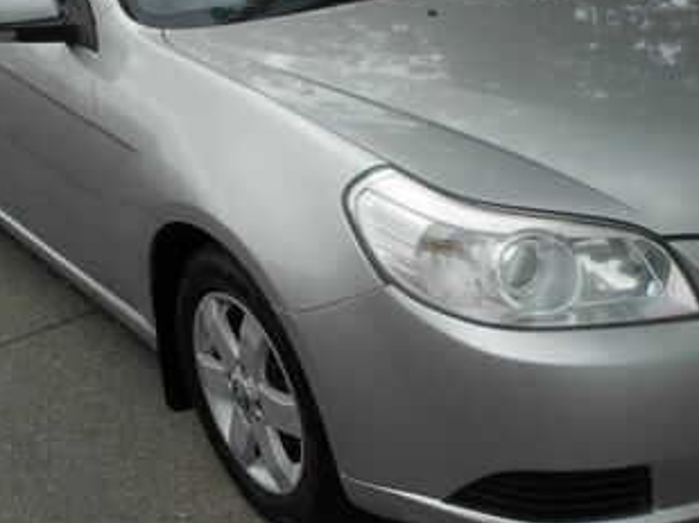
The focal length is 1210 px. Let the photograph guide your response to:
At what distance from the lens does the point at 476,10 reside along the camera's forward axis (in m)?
3.15

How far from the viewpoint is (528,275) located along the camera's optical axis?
87.9 inches

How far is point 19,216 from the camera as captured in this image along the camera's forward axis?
4032mm

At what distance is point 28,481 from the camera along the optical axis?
330 cm

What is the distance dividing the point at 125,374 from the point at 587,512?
1920 mm

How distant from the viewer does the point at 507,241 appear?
7.32 ft

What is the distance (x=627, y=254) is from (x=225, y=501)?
1.36m

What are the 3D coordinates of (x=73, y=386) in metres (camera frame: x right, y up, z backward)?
(-0.85, -0.38, -3.79)

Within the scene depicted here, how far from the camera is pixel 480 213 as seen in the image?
2257 millimetres

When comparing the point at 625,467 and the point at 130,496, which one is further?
the point at 130,496

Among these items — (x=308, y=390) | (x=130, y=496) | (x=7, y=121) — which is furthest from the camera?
(x=7, y=121)

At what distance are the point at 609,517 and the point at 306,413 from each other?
2.23ft

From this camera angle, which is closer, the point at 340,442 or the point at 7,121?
the point at 340,442

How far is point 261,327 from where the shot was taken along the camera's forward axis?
2.64m

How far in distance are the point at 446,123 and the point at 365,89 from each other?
26 cm

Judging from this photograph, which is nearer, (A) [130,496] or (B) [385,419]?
(B) [385,419]

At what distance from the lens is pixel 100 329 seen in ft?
13.7

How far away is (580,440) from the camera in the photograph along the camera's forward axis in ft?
7.16

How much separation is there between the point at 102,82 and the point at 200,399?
861mm

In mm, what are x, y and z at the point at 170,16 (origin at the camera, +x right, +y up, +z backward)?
(-469, 643, -3176)

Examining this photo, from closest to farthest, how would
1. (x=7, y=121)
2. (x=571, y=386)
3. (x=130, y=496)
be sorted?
(x=571, y=386) → (x=130, y=496) → (x=7, y=121)

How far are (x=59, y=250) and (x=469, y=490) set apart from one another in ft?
5.99

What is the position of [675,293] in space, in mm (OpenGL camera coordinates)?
(600, -58, -2208)
